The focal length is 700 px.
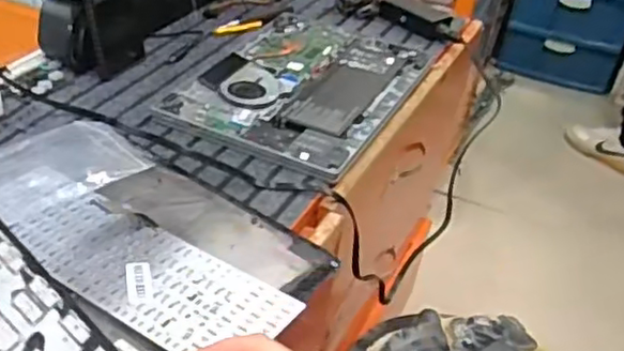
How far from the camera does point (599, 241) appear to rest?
1916mm

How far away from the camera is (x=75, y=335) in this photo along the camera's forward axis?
0.297 meters

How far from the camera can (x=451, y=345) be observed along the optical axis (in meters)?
1.020

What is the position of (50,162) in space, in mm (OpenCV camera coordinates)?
(-272, -14, 708)

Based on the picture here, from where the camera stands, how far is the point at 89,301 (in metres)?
0.556

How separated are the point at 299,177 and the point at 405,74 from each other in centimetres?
29.0

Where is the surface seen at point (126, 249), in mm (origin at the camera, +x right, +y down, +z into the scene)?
(-168, 67, 617)

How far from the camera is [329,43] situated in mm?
1048

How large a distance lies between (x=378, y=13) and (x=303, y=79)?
307 millimetres

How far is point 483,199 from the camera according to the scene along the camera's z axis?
2137 millimetres

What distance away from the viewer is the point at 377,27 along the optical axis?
1.156 m

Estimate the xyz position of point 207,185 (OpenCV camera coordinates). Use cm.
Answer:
(-11.1, 1.1, 72.5)

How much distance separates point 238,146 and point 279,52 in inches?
9.89

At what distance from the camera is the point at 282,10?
3.739ft

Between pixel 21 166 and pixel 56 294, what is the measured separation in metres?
0.441

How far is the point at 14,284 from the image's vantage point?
0.286 meters

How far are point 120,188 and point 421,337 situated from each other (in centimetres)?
50.5

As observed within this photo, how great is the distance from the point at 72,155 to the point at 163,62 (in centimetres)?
27.0
